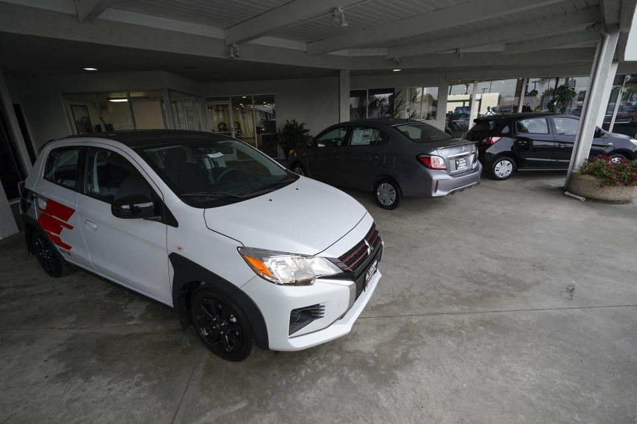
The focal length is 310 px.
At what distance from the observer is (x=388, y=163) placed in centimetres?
533

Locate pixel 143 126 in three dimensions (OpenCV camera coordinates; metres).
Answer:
(-5.74, -2.82, 10.15)

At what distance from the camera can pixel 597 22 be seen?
6.07 meters

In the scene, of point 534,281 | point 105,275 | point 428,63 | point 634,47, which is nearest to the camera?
point 105,275

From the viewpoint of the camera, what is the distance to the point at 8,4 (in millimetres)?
4629

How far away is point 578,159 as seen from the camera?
635cm

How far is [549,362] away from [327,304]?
176 cm

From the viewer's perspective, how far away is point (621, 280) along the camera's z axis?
3322mm

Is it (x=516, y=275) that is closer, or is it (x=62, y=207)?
(x=62, y=207)

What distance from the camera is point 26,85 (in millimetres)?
9734

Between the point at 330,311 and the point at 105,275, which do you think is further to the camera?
the point at 105,275

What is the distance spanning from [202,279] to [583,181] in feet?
23.6

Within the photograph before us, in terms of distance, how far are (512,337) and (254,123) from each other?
12.5 m

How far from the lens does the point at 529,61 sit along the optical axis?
10.7 m

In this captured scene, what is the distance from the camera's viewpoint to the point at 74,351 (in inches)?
98.0

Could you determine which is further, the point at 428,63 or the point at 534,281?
the point at 428,63

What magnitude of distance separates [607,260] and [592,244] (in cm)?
48

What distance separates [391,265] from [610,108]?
14963mm

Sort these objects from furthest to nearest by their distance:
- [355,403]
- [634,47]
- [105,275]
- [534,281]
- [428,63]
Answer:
[428,63]
[634,47]
[534,281]
[105,275]
[355,403]

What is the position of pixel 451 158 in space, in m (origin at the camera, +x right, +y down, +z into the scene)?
(2.16, -0.87, 5.02)

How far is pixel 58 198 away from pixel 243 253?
7.35 feet

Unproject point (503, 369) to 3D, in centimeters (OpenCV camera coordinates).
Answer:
(134, 114, 224)

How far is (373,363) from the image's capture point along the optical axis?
91.0 inches
